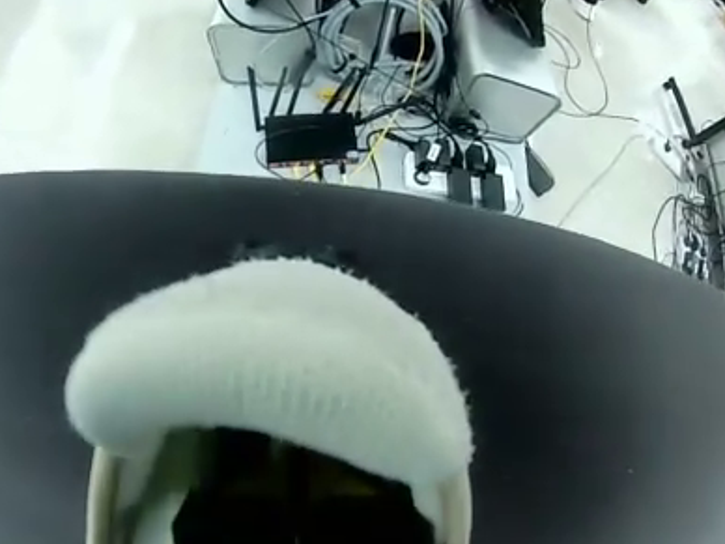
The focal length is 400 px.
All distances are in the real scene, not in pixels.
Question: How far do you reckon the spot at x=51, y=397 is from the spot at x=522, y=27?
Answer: 1031 millimetres

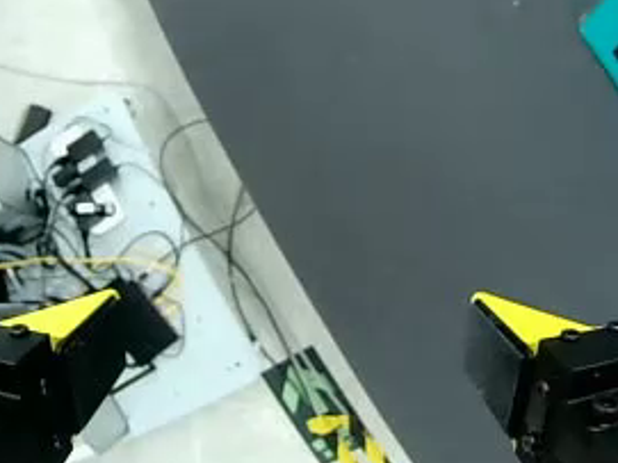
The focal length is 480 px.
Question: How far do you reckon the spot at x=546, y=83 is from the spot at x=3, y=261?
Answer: 1137 millimetres

